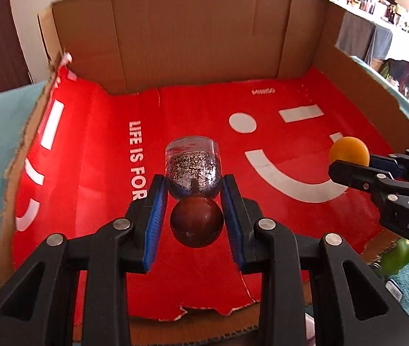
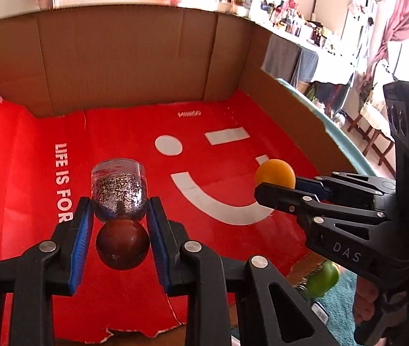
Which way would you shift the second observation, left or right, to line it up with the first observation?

Right

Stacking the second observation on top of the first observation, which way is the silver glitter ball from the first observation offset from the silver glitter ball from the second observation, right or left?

Right

